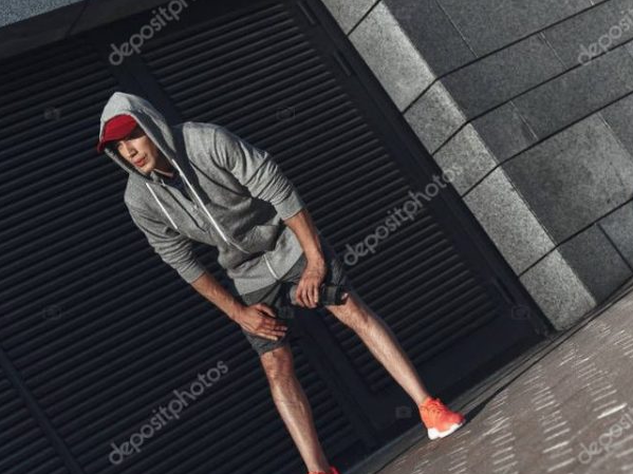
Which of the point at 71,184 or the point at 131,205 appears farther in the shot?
the point at 71,184

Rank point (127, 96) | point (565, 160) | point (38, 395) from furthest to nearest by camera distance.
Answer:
point (565, 160), point (38, 395), point (127, 96)

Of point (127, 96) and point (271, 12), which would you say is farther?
point (271, 12)

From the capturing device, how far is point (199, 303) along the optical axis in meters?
7.94

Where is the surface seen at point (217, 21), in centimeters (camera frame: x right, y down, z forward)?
(-84, -182, 889)

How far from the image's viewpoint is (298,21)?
9251 millimetres

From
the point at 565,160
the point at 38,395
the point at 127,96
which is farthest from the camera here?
the point at 565,160

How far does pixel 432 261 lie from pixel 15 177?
338 centimetres

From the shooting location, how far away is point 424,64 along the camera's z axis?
8600mm

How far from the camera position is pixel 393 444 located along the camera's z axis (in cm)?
760

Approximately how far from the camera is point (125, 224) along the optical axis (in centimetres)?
803

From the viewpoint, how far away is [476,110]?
8559 mm

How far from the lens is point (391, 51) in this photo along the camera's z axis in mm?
8847

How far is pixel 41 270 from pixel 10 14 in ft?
6.09

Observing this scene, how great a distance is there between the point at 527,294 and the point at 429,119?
1695 millimetres

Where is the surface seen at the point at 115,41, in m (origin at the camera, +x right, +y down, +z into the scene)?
(-1.63, -1.59, 8.57)

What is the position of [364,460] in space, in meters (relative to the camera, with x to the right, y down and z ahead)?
(0.35, 1.67, 7.69)

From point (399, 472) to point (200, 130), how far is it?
2.09 m

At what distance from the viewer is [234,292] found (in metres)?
6.07

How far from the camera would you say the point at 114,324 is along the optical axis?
7.68 metres

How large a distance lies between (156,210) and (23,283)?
236 centimetres

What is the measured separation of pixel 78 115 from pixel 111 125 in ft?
10.6

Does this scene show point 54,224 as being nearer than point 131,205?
No
